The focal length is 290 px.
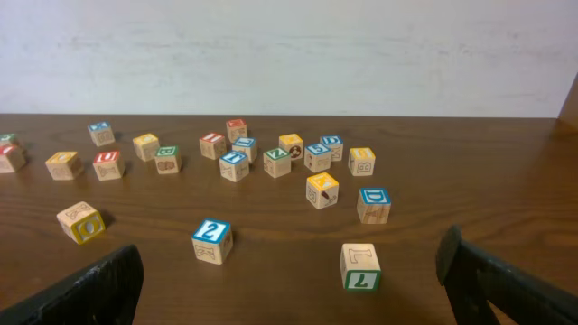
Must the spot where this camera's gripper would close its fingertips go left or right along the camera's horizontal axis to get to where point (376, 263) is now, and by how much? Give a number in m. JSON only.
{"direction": "right", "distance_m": 0.081}

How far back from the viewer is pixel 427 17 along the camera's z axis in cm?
51.8

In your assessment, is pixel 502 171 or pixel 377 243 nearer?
pixel 377 243

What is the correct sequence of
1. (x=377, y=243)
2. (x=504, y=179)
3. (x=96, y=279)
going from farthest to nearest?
(x=504, y=179)
(x=377, y=243)
(x=96, y=279)

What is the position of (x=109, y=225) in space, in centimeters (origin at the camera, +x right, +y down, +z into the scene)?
(-20.9, 7.6, 34.4)

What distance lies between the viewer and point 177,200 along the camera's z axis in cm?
38.4

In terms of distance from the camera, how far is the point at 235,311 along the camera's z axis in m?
0.256

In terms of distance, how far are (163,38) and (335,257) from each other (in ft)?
1.628

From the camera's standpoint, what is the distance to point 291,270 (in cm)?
29.1

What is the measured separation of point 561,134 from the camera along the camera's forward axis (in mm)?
553

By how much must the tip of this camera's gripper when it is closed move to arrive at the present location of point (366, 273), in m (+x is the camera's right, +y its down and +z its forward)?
(0.071, 0.065, 0.163)

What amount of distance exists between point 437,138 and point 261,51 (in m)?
0.365

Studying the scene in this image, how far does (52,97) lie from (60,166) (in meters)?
0.309

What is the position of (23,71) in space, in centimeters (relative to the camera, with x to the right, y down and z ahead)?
(-52.8, -18.1, 58.5)

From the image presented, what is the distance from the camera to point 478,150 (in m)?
0.499

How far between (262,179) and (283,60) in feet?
0.856

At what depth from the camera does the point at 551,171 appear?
0.442 metres

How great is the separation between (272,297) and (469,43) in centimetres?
56.3

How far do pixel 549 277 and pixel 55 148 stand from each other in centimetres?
70.6

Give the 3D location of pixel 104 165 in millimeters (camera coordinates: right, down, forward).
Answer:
(-255, 6, 408)

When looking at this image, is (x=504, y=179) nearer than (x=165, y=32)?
Yes

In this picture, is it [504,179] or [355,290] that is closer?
[355,290]

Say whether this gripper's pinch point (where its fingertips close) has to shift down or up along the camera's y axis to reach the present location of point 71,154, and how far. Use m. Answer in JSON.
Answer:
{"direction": "up", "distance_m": 0.044}

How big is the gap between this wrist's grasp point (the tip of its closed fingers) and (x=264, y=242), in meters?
0.236

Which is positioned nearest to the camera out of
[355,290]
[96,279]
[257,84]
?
[96,279]

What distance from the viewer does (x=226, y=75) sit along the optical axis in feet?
1.903

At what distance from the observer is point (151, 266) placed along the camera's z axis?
294 millimetres
